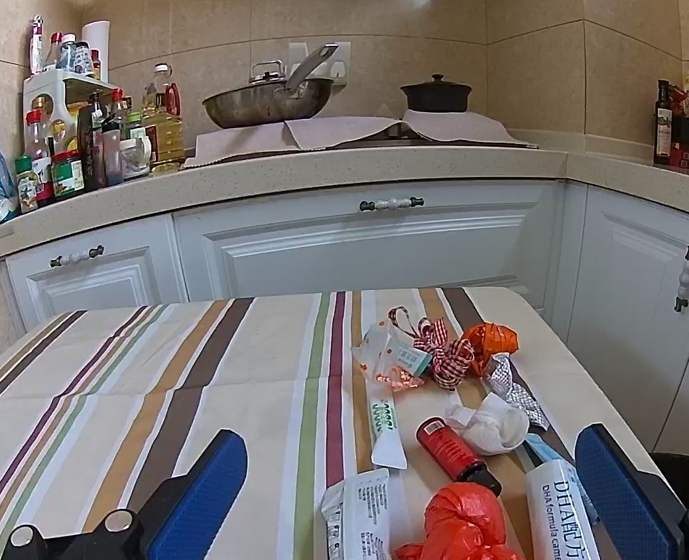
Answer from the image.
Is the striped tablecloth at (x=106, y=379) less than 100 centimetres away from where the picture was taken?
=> Yep.
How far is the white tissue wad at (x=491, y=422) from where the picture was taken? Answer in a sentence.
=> Looking through the camera, the white tissue wad at (x=491, y=422) is about 23.4 centimetres away.
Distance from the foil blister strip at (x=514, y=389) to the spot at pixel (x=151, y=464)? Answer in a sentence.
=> The estimated distance from the foil blister strip at (x=514, y=389) to the spot at pixel (x=151, y=464) is 29.3 centimetres.
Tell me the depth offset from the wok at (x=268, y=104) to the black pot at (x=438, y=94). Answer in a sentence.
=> The difference in camera distance, the black pot at (x=438, y=94) minus the wok at (x=268, y=104), is 12.5 centimetres.
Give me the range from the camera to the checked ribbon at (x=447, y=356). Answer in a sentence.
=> The distance between the lens and the checked ribbon at (x=447, y=356) is 33.1 centimetres.
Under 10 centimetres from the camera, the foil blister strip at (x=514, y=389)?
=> Nope.
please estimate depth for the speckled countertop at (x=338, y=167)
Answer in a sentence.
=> The camera sees the speckled countertop at (x=338, y=167) at a depth of 68.6 centimetres.
